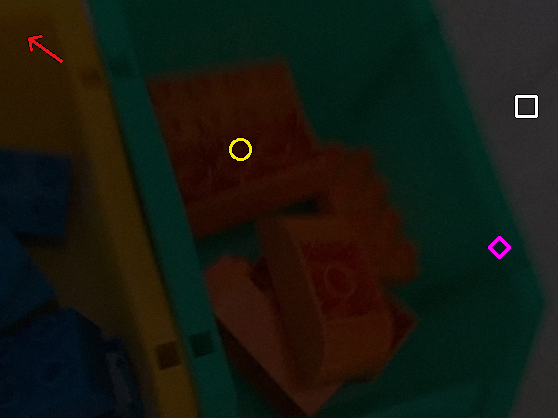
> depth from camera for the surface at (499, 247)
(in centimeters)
23.6 centimeters
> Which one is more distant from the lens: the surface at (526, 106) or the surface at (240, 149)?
the surface at (526, 106)
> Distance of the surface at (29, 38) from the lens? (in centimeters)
22.8 centimeters
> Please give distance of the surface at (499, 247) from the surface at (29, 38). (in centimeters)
16.8 centimeters
